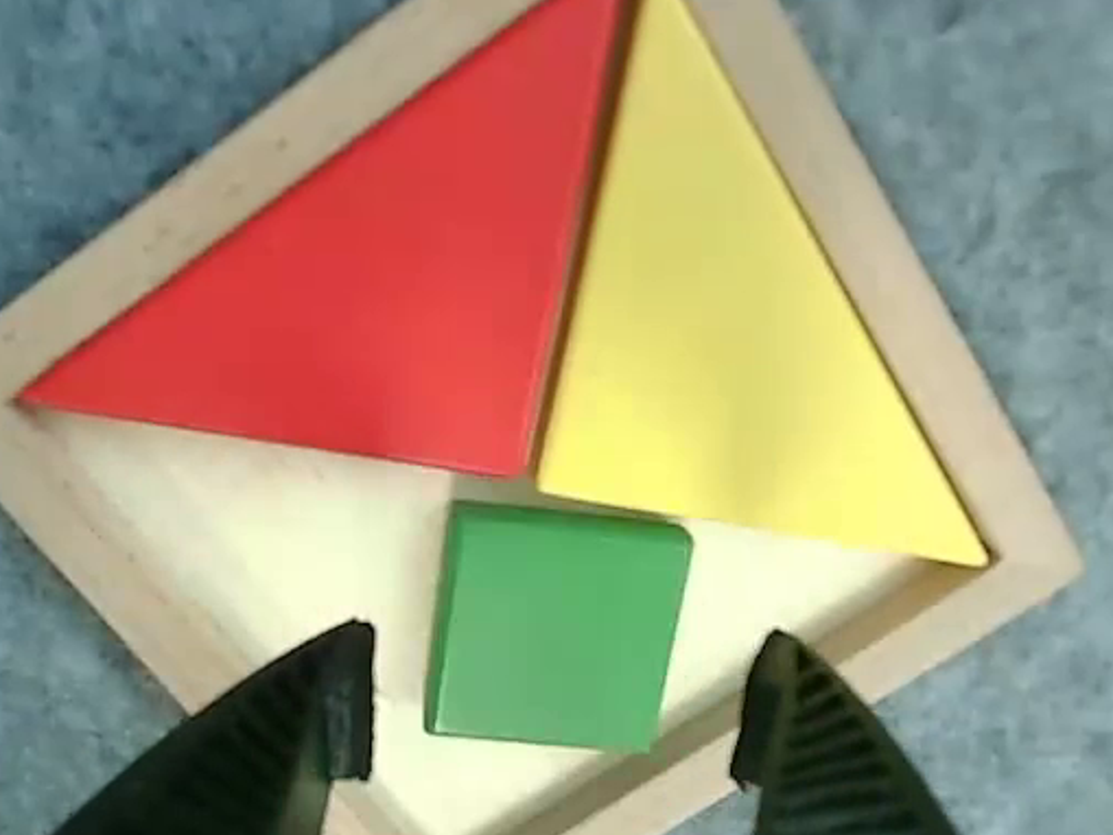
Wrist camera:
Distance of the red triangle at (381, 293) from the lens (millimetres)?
Estimated at 128 mm.
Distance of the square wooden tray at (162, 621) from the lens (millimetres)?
Estimated at 141 mm.
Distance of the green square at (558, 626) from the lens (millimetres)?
Estimated at 141 mm.
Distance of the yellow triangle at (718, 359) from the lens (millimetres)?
Estimated at 133 mm.
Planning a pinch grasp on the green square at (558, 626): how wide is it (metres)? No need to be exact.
Maybe 0.03 m.
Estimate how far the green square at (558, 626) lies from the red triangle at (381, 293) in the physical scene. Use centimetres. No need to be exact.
They're about 5 cm apart.
